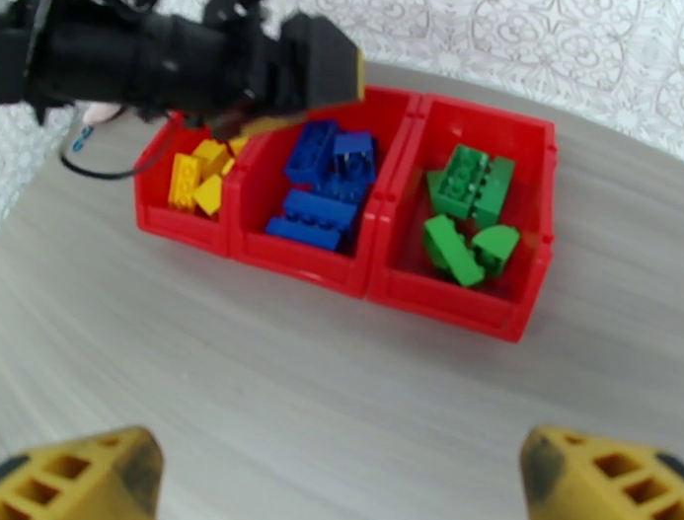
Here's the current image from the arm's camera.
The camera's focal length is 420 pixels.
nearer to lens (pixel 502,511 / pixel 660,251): pixel 502,511
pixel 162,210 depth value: 36.0 centimetres
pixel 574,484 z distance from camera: 6.5 centimetres
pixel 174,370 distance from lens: 33.0 centimetres
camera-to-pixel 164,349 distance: 34.1 centimetres
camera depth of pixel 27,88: 13.4 centimetres
